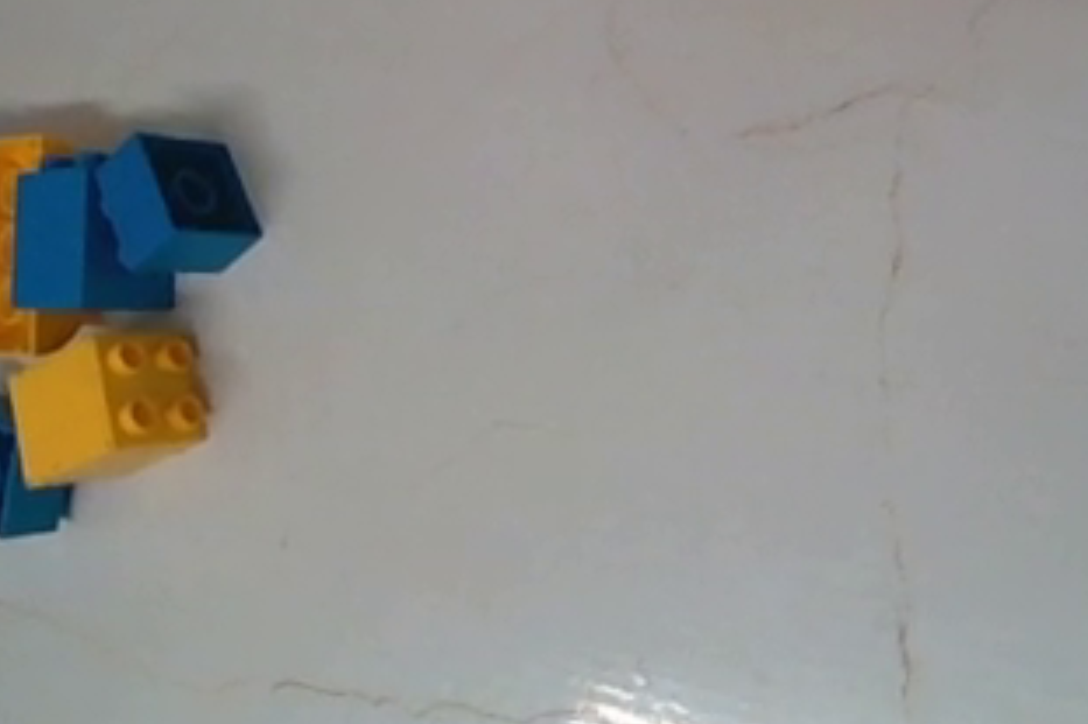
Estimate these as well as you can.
* **the blue brick at pixel (176, 201) span across:** 3.8 cm
* **depth to the yellow brick at pixel (113, 403):** 35.6 cm
